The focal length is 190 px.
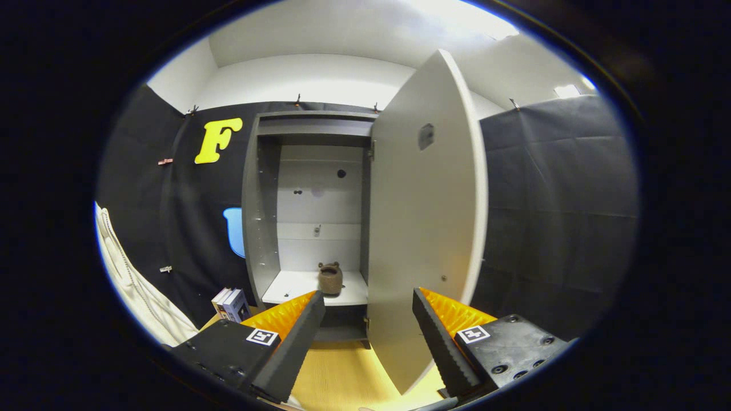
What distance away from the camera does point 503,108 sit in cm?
130.3

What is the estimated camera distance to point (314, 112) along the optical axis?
41.7 cm

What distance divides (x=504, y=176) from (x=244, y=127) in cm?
142.7

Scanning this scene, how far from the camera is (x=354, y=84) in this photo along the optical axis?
94.2 centimetres

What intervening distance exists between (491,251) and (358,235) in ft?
2.36

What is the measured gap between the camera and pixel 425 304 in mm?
113

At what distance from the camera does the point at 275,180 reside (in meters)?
0.66

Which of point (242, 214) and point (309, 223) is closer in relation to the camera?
point (242, 214)

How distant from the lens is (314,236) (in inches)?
28.84

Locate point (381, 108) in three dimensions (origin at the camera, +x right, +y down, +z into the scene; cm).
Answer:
(7.4, -75.0, 100.2)

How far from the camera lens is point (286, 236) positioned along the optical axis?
27.86 inches

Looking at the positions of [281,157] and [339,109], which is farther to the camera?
[339,109]

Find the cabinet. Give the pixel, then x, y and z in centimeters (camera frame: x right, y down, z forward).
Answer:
[311, 211], at (-23.6, -0.7, 73.0)

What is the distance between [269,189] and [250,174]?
7.15 inches

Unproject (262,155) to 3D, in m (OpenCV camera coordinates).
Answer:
(-0.336, -0.206, 0.491)

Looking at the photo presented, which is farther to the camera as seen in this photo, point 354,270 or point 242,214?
point 354,270

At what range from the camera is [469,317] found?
85mm

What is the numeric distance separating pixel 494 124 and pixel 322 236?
45.68 inches

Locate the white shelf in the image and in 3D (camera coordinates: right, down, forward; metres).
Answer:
(297, 288), at (-0.244, 0.291, 0.549)

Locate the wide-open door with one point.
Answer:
[425,229]
